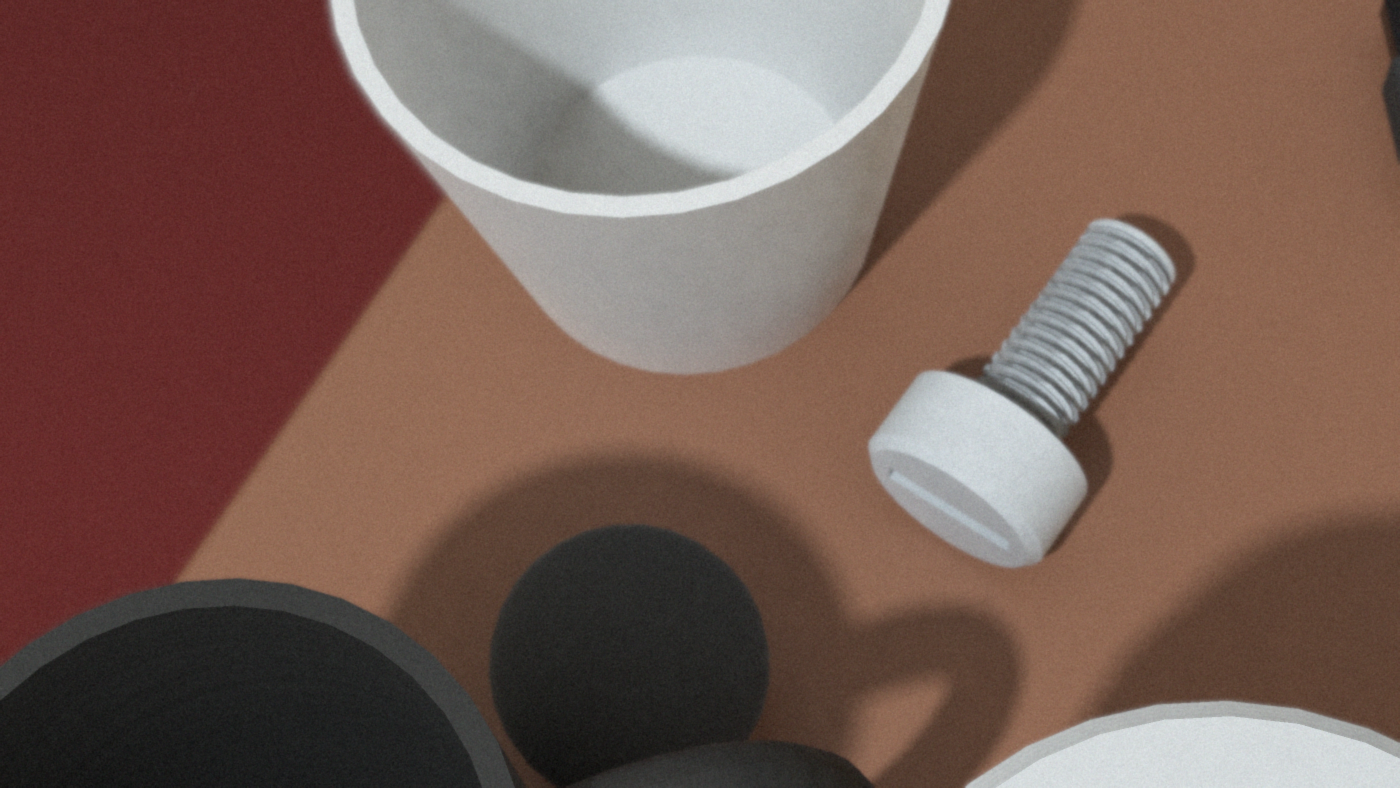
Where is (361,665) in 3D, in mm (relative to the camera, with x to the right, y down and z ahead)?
(-36, 29, 246)

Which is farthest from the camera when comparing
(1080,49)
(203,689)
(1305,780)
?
(1080,49)

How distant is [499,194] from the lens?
11.60 inches

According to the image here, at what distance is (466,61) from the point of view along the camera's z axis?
0.35 meters

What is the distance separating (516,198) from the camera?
294 millimetres

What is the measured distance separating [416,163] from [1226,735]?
1.20m

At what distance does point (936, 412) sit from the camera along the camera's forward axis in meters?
0.33

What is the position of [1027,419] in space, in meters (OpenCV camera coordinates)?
(0.046, 0.004, 0.326)

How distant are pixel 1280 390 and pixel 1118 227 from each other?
3.8cm

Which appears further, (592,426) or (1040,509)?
(592,426)

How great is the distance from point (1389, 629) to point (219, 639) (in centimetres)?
18.0

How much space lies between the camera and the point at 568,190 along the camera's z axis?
1.237 ft

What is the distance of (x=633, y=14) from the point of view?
14.79 inches

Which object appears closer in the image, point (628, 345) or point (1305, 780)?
point (1305, 780)

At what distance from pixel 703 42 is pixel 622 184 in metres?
0.03

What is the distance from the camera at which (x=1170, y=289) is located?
0.36 metres

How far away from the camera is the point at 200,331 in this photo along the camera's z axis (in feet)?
4.38
